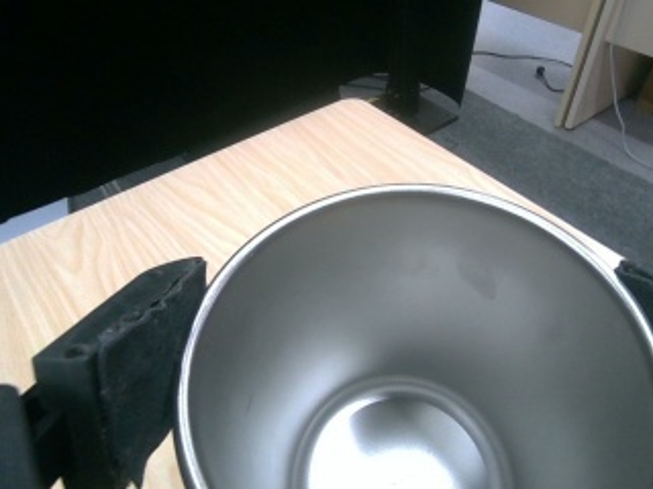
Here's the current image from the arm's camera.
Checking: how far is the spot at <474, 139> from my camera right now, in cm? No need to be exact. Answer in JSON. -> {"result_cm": 157}
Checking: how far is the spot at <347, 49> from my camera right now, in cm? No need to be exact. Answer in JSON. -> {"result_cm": 110}
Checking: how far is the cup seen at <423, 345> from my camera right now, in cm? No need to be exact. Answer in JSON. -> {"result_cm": 10}
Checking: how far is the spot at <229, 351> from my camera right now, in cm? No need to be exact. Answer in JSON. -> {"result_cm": 8}
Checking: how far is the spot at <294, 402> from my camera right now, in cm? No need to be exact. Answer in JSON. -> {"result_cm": 10}
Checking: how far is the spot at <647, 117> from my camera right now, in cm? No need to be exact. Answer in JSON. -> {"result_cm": 158}
